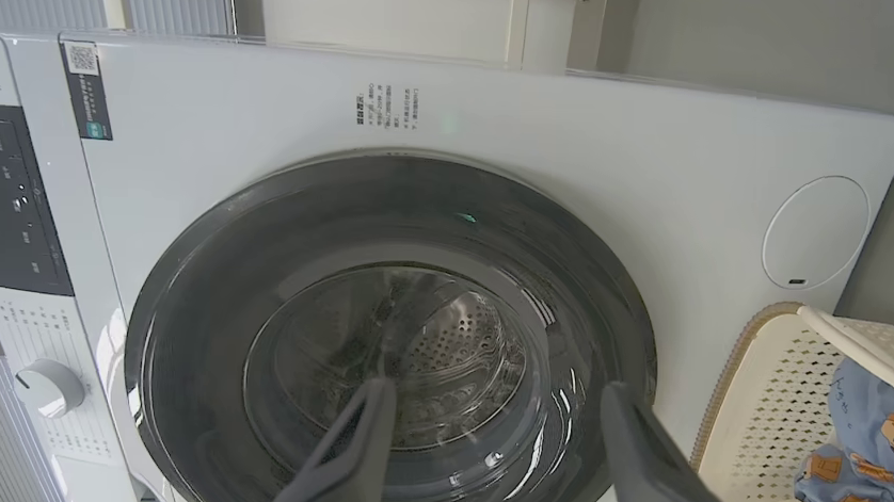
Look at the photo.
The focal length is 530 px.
Starting your eye at the knob at (47,388) in the image and moving it to the door at (205,278), does your gaze move left or right?
=> right
If one person said the knob at (47,388) is left of the door at (205,278) and another said the door at (205,278) is left of the knob at (47,388), which claim would be wrong, the first claim or the second claim?
=> the second claim
